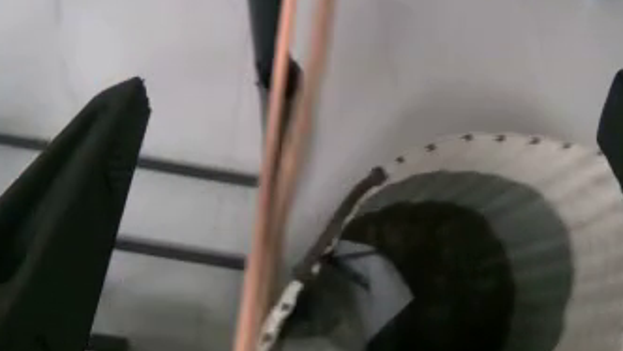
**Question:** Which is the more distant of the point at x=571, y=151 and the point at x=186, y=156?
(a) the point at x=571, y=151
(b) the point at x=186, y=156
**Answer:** b

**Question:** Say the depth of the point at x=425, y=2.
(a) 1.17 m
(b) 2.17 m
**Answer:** a

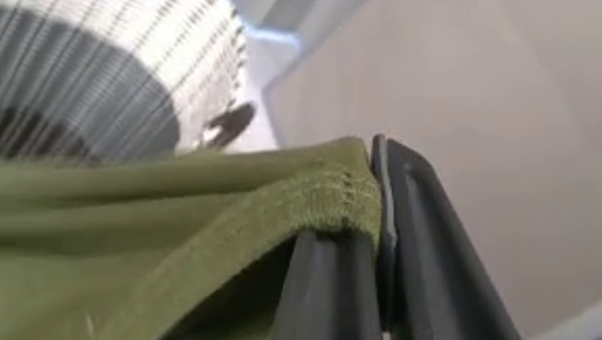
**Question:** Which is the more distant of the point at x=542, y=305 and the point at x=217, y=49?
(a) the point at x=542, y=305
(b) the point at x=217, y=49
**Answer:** a

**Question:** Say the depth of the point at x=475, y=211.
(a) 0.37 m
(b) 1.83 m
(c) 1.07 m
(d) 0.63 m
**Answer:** c

